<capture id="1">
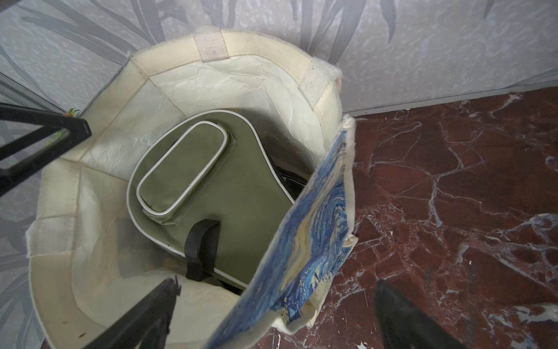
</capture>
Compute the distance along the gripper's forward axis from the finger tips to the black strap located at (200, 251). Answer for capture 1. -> 101 millimetres
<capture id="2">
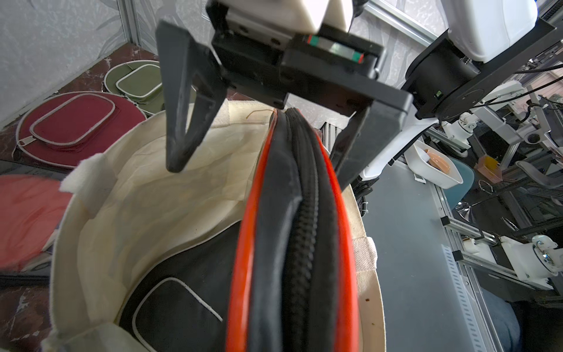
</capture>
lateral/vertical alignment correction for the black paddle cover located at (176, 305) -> 166 millimetres to the left, 227 millimetres down
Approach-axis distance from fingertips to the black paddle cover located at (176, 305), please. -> 131 millimetres
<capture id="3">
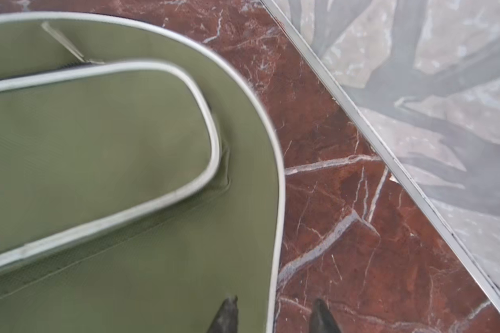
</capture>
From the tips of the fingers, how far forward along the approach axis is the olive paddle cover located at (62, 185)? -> 49 millimetres
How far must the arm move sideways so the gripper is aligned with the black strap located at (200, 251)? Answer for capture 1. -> 83 millimetres to the left
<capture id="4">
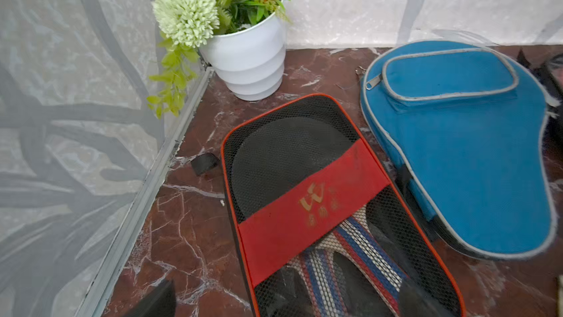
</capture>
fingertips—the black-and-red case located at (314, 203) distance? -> 142 millimetres
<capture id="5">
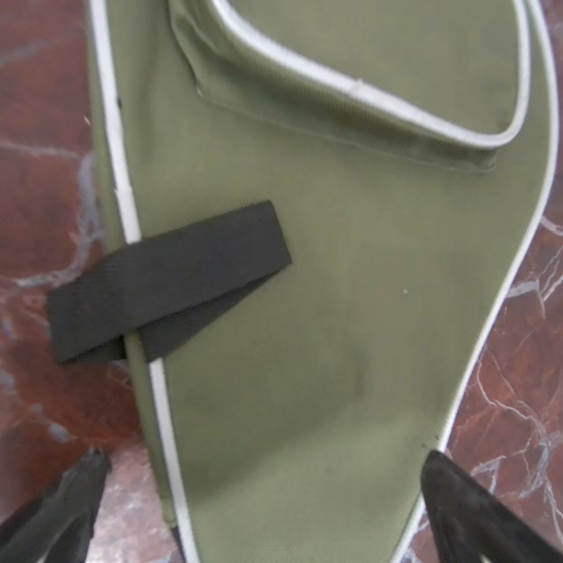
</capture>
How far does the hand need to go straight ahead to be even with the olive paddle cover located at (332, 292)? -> 48 millimetres
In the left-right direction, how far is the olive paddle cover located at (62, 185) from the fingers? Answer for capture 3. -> 103 millimetres to the left
